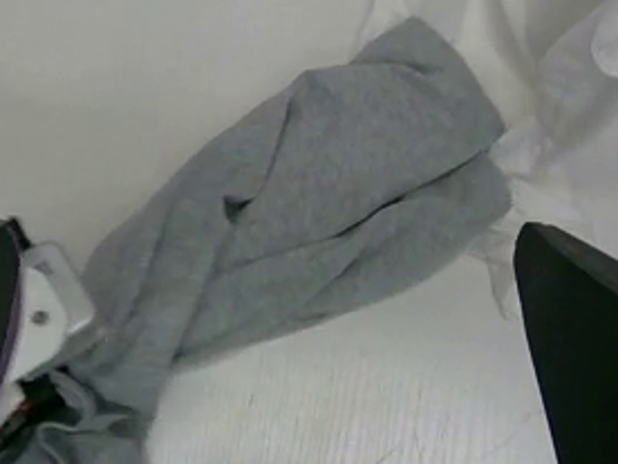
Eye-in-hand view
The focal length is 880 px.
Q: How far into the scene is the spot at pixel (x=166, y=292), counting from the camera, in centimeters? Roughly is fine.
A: approximately 49 centimeters
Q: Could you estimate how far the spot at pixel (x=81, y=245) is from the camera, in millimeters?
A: approximately 531 millimeters
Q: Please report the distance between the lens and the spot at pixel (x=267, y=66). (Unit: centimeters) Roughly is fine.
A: approximately 57 centimeters
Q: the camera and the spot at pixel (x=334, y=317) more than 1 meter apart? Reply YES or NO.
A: NO
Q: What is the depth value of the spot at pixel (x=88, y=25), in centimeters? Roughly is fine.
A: approximately 58 centimeters
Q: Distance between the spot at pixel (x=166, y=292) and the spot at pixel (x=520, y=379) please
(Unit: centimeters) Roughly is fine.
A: approximately 20 centimeters
